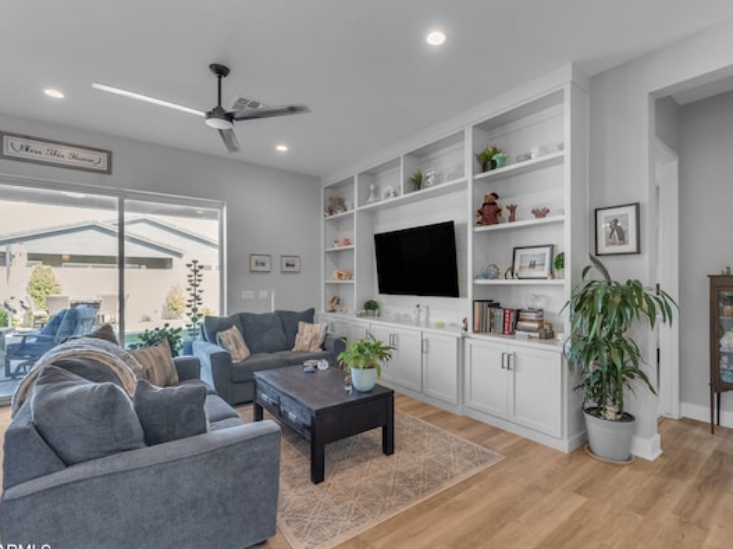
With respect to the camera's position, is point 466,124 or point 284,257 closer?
point 466,124

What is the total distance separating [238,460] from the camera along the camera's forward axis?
1783 millimetres

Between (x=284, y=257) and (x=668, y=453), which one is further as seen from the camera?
(x=284, y=257)

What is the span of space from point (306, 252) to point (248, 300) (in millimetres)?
1151

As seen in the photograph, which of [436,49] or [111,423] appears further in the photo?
[436,49]

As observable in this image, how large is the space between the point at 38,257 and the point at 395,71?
424cm

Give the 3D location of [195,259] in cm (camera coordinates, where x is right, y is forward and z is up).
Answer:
(-224, 529, 20)

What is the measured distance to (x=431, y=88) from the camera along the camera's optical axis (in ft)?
10.9

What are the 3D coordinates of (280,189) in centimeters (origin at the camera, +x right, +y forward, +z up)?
(-125, 583, 125)

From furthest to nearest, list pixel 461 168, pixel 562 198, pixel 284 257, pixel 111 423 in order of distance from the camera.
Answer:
pixel 284 257
pixel 461 168
pixel 562 198
pixel 111 423

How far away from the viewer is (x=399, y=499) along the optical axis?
2.25 m

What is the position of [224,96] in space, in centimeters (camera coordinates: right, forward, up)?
(-125, 357, 159)

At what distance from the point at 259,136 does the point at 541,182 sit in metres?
3.13

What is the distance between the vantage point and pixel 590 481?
7.77 feet

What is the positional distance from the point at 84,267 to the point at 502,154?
4.70 meters

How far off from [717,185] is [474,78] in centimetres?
235

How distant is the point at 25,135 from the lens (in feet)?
14.1

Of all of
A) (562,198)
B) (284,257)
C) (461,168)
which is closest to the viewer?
(562,198)

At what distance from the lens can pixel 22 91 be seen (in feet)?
12.0

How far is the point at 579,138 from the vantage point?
116 inches

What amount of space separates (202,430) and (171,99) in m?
3.11

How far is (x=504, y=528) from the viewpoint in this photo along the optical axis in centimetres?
196

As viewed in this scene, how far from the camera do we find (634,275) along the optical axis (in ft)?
8.88
